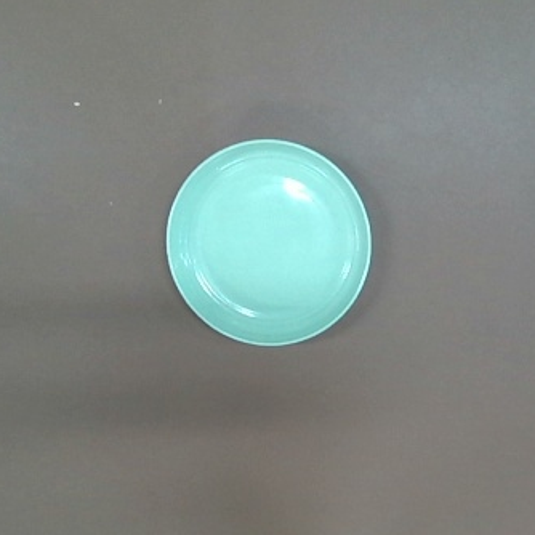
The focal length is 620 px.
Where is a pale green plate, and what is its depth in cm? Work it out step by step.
Location: (269, 234)
Edge pixels: (269, 140), (269, 345)
Span in the image = 345 − 140 = 205 px
Real span ≈ 19.8 cm
Depth = focal length × real span / span in the image = 620 × 19.8 / 205 = 59.9 cm
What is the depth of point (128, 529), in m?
0.705
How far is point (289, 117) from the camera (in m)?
0.595
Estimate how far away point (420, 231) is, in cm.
61.7
